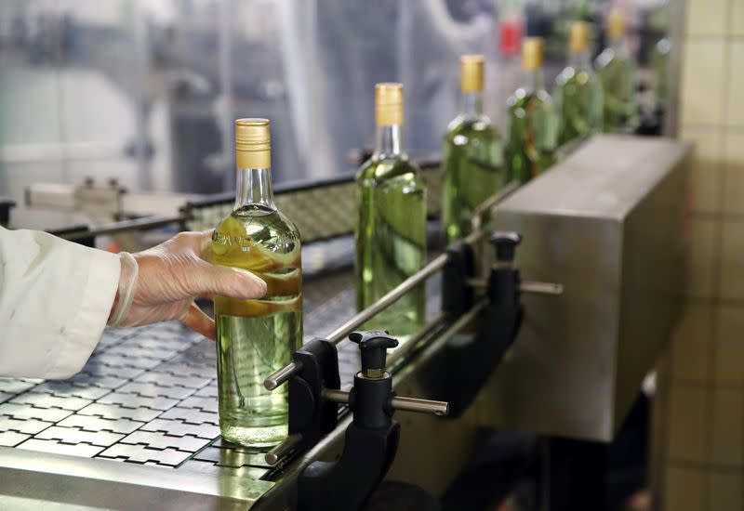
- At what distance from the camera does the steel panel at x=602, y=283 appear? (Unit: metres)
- 1.95 m
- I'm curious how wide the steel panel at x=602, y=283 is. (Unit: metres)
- 0.22 m
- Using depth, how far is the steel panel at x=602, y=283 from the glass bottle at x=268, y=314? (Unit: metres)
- 0.68 m
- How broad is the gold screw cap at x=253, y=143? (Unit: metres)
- 0.03 m
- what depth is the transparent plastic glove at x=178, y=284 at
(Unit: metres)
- 1.38 m
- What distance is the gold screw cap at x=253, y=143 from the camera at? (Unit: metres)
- 1.37 m
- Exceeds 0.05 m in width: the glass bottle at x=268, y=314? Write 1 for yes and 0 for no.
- 1
